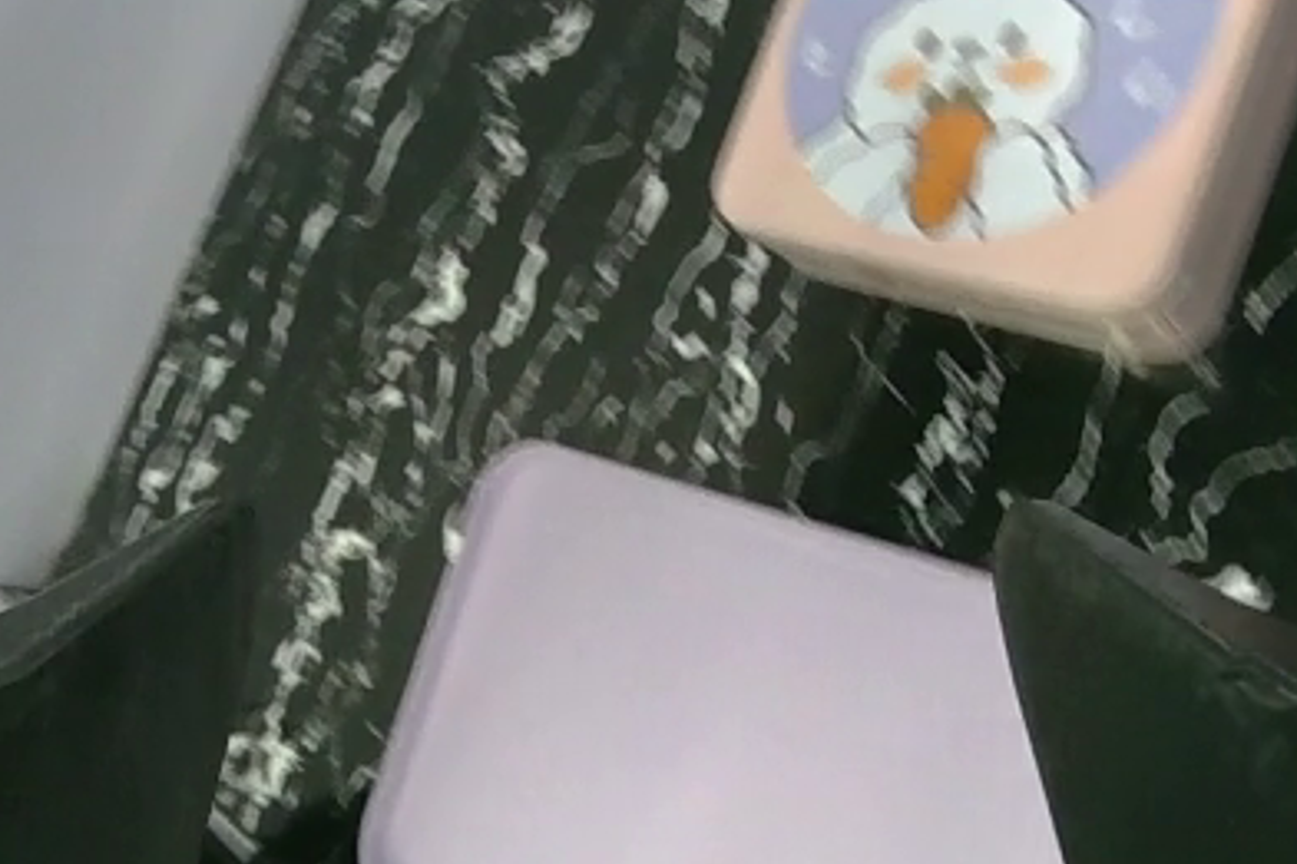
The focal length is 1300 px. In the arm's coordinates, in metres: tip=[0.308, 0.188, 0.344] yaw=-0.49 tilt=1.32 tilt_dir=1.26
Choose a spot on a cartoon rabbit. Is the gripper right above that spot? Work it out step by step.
Cartoon rabbit: pixel (944, 147)
Going straight down, the gripper lands at: (1248, 752)
Gap right in the image ≈ -0.052 m
Gap up in the image ≈ 0.201 m
Image right, in the arm's axes = (cos(yaw), sin(yaw)) = (cos(-0.49), sin(-0.49)) = (0.882, -0.471)
Image up, in the arm's axes = (-sin(yaw), cos(yaw)) = (0.471, 0.882)
Move = gap right × image right + gap up × image up = -0.052 × (0.882, -0.471) + 0.201 × (0.471, 0.882) = (0.049, 0.202) m
Target = tip + move = (0.308, 0.188) + (0.049, 0.202) = (0.357, 0.390) m
Length of the move = √(0.049² + 0.202²) = 0.208 m
Lined up (within 0.02 m)? 0.208 ≥ 0.02, so no
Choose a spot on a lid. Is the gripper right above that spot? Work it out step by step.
Lid: pixel (709, 802)
Going straight down, the gripper lands at: (1248, 752)
Gap right in the image ≈ -0.198 m
Gap up in the image ≈ -0.006 m
Image right, in the arm's axes = (cos(yaw), sin(yaw)) = (cos(-0.49), sin(-0.49)) = (0.882, -0.471)
Image up, in the arm's axes = (-sin(yaw), cos(yaw)) = (0.471, 0.882)
Move = gap right × image right + gap up × image up = -0.198 × (0.882, -0.471) + (-0.006) × (0.471, 0.882) = (-0.177, 0.088) m
Target = tip + move = (0.308, 0.188) + (-0.177, 0.088) = (0.131, 0.276) m
Length of the move = √((-0.177)² + 0.088²) = 0.198 m
Lined up (within 0.02 m)? 0.198 ≥ 0.02, so no
